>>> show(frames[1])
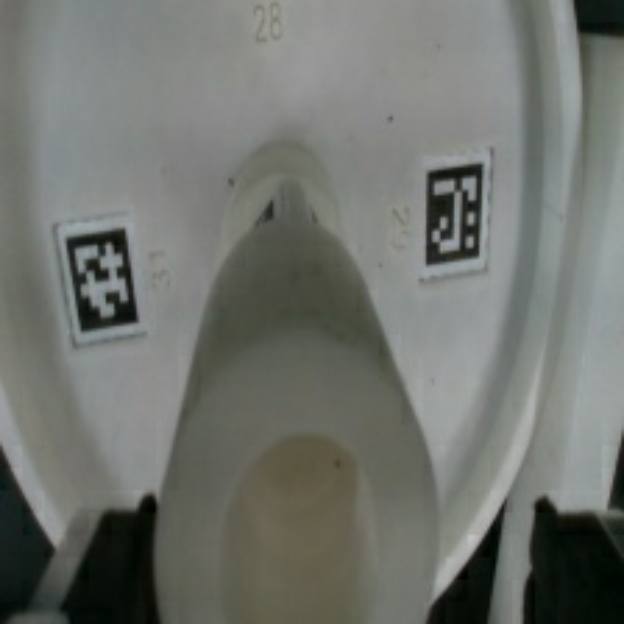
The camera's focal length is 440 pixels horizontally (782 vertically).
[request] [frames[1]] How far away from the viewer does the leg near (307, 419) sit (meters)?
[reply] Around 0.062 m.
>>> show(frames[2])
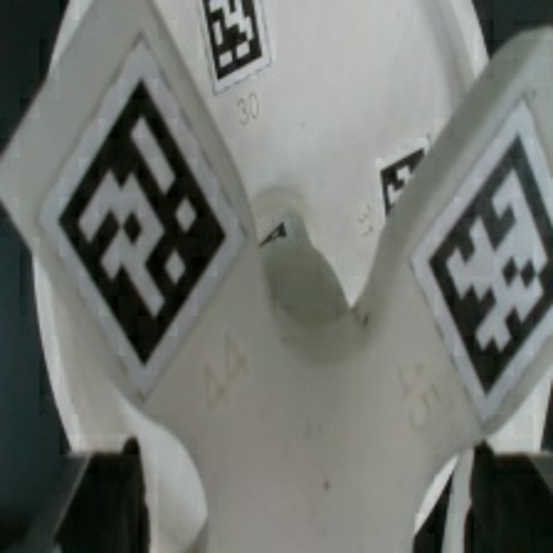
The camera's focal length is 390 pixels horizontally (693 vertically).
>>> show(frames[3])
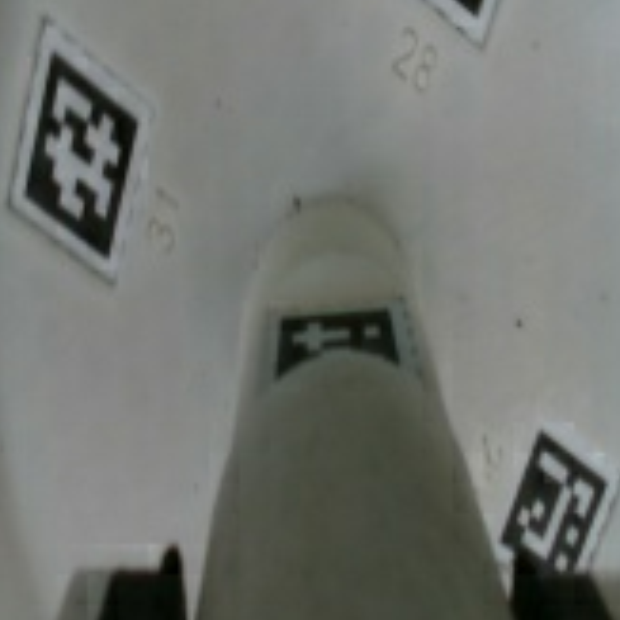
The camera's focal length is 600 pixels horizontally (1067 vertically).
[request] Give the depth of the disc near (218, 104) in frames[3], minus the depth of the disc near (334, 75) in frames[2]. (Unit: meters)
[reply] -0.035 m.
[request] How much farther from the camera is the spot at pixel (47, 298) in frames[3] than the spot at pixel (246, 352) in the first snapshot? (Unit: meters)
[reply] 0.081 m.
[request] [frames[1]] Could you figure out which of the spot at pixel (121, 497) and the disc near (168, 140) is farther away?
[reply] The spot at pixel (121, 497).
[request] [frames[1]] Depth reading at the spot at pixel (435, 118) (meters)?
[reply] Around 0.150 m.
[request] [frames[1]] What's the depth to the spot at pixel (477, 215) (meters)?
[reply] Around 0.159 m.
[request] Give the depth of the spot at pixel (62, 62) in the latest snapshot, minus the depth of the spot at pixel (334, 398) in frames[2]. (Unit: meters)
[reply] 0.067 m.
